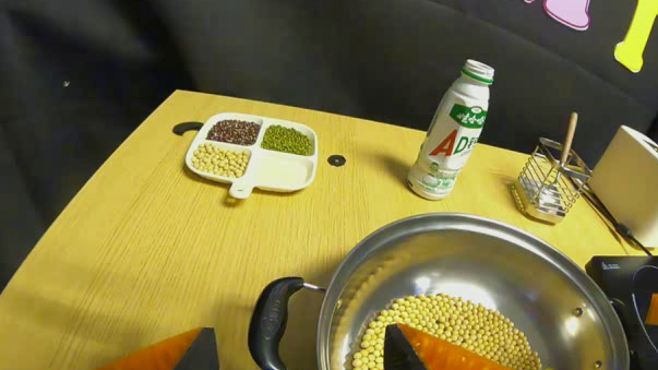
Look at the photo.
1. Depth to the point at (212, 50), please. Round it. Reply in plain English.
54 cm, roughly.
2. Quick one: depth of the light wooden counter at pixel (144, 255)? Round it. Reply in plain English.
About 27 cm.
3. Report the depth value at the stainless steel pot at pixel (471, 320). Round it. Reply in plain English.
Depth: 29 cm.
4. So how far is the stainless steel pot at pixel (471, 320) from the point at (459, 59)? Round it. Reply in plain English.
approx 56 cm
